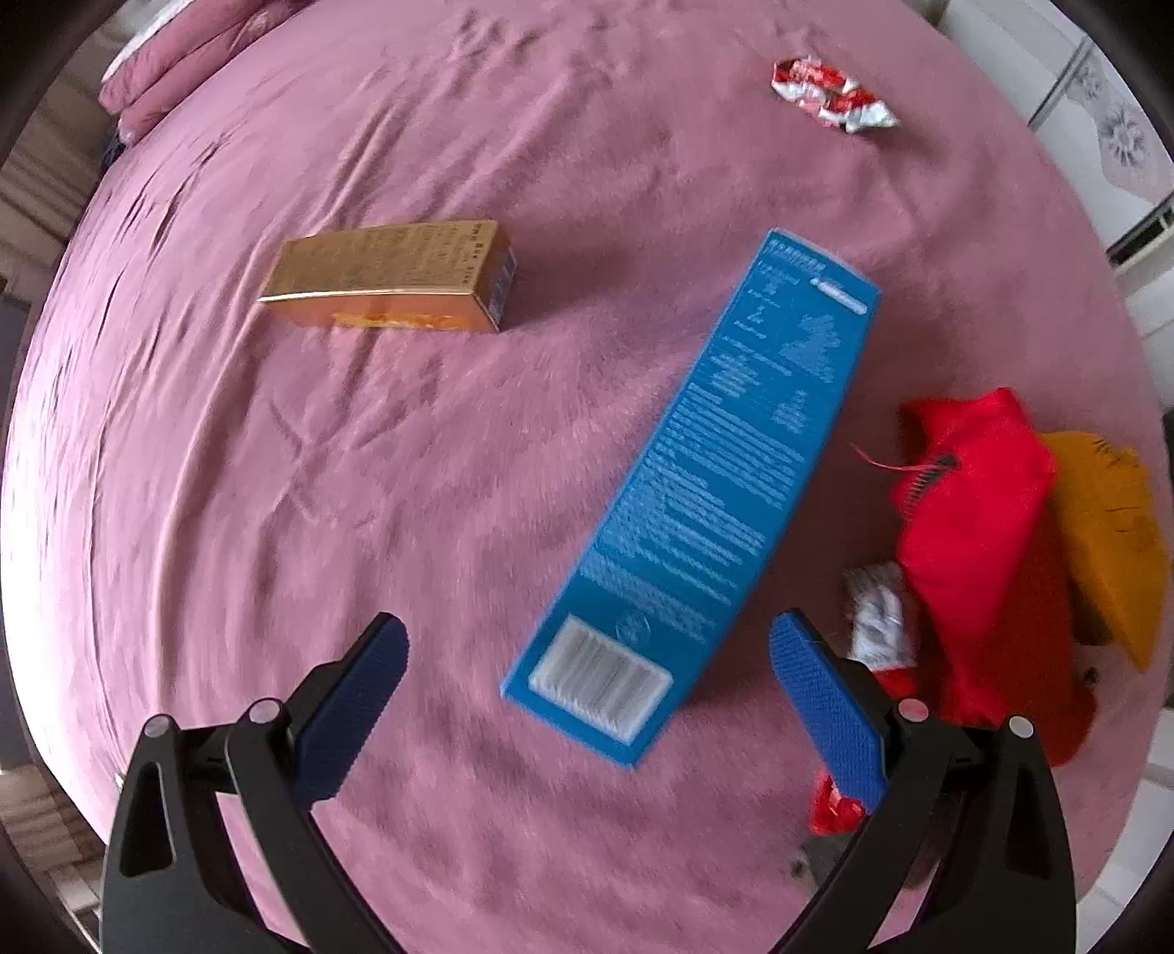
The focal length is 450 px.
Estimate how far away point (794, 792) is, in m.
0.142
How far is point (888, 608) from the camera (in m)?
0.127
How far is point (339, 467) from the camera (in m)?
0.182
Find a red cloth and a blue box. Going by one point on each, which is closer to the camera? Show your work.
Red cloth: pixel (976, 505), depth ≈ 8.5 cm
Blue box: pixel (682, 544), depth ≈ 11.8 cm
Depths: 8.5 < 11.8
Answer: red cloth
